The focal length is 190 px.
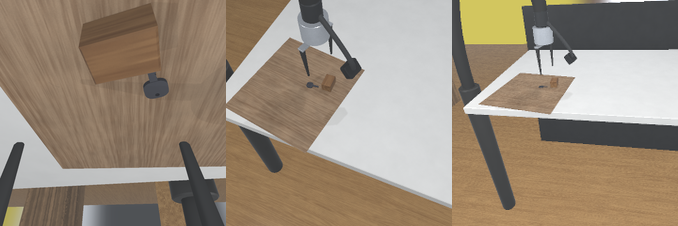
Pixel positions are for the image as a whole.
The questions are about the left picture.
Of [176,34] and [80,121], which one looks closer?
[176,34]

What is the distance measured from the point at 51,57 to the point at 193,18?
104mm

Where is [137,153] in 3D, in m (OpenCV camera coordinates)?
(0.035, 0.059, 0.276)

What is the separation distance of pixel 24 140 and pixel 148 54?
0.697 ft

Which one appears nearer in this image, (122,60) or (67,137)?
(122,60)

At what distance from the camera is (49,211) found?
1.738 metres

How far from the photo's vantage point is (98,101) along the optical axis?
0.186 meters

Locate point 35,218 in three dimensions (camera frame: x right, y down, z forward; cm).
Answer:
(-73.9, 100.4, 172.6)

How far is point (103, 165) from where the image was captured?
31.3cm

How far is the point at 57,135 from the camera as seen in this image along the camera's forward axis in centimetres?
23.8

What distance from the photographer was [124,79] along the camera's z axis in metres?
0.164

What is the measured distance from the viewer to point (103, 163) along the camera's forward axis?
30.6 cm

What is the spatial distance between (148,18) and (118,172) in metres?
0.285

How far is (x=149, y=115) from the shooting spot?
20.4 cm

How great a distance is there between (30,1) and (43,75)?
59 millimetres

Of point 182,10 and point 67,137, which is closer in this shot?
point 182,10

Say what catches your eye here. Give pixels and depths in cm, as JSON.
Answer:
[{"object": "block", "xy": [121, 45], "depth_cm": 10.4}, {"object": "key", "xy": [155, 86], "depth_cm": 16.6}]

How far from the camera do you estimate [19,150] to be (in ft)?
0.368
